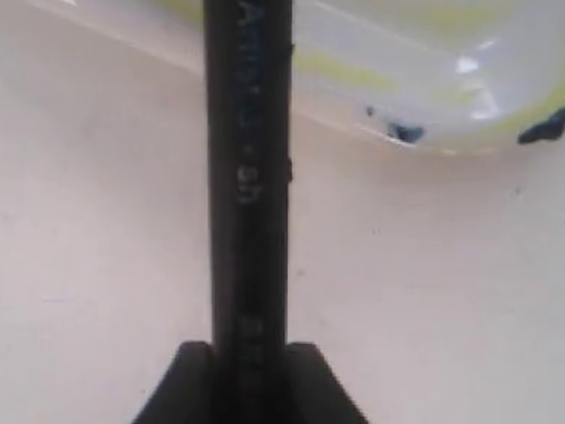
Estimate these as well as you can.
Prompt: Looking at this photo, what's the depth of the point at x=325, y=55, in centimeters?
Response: 11.9 cm

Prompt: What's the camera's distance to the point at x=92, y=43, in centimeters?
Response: 12.0 cm

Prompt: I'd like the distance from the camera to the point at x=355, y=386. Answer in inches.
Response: 6.0 in

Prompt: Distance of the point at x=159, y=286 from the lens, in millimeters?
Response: 139 mm

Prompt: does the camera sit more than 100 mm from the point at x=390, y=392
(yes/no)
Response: Yes

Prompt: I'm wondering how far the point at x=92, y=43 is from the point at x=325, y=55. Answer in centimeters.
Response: 3.9 cm

